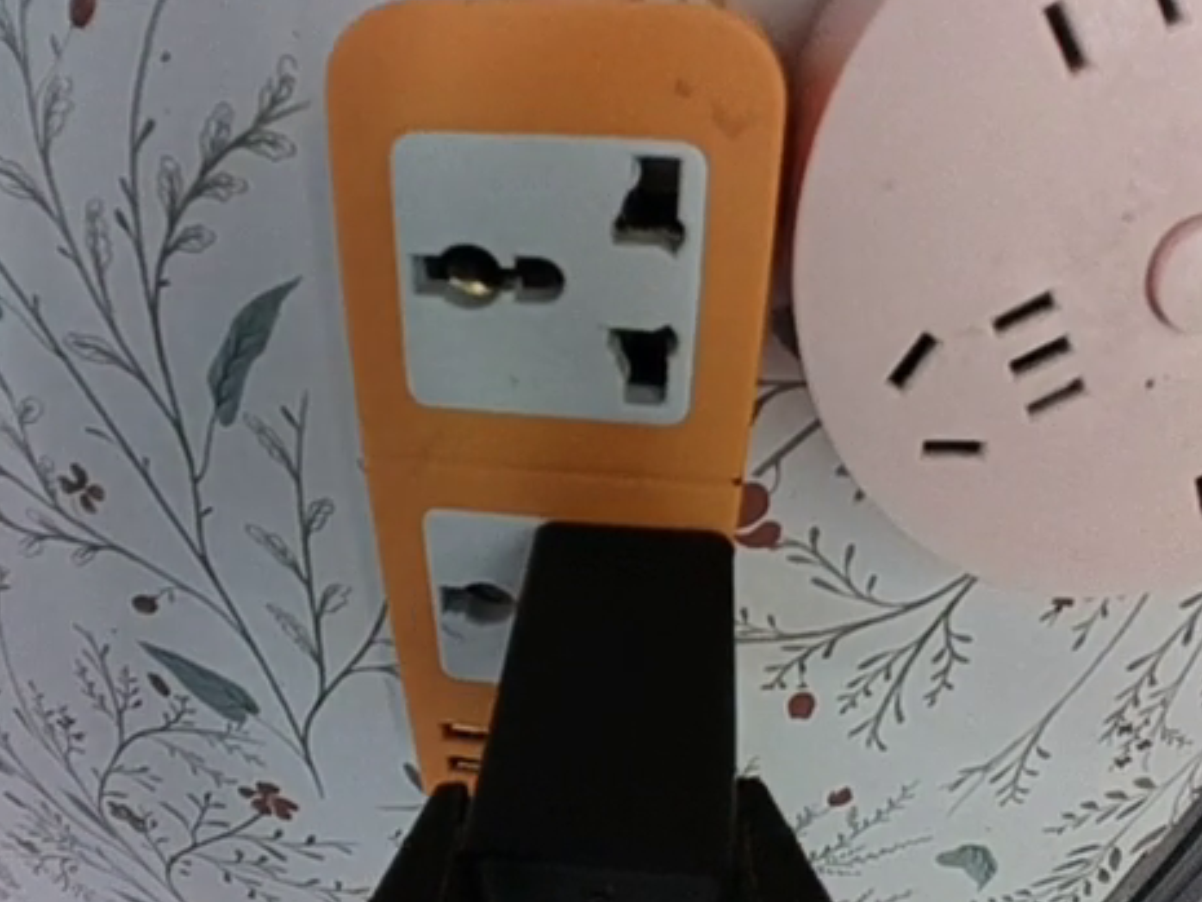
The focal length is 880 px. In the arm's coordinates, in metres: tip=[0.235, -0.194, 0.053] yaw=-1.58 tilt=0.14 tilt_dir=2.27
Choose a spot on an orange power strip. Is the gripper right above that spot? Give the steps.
Orange power strip: at (551, 277)
Going straight down, the gripper lands at: (598, 825)
Error right in the picture ~ -0.008 m
Error up in the picture ~ 0.052 m
Picture right, in the arm's axes = (cos(yaw), sin(yaw)) = (cos(-1.58), sin(-1.58)) = (-0.009, -1.000)
Picture up, in the arm's axes = (-sin(yaw), cos(yaw)) = (1.000, -0.009)
Move = error right * picture right + error up * picture up = -0.008 * (-0.009, -1.000) + 0.052 * (1.000, -0.009) = (0.052, 0.008) m
Target = tip + move = (0.235, -0.194) + (0.052, 0.008) = (0.287, -0.186) m
Length of the move = sqrt(0.052**2 + 0.008**2) = 0.053 m
Lined up (within 0.02 m)? 0.053 >= 0.02, so no
